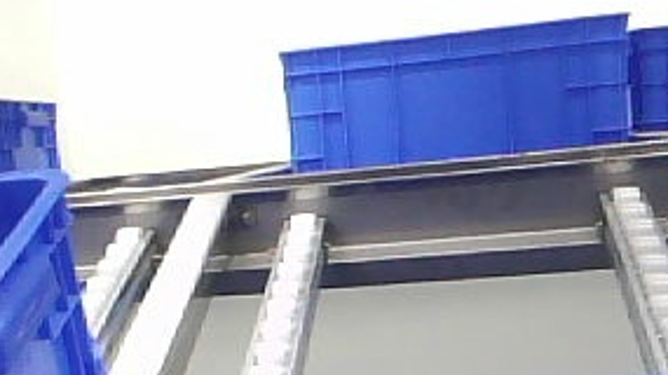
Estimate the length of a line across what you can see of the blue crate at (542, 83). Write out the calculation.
Real size ≈ 42.6 cm
Edges: (290, 114), (626, 77)
Apparent size = √((626 − 290)² + (114 − 77)²) = 338 px
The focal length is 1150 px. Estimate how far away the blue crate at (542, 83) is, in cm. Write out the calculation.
Distance = focal length × real size ÷ apparent size = 1150 × 42.6 ÷ 338 = 144.9 cm
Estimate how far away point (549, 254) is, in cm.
111.4
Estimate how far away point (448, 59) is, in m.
1.488
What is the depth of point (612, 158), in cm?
110.9
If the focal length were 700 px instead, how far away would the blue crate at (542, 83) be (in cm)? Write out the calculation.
Distance = focal length × real size ÷ apparent size = 700 × 42.6 ÷ 338 = 88.2 cm
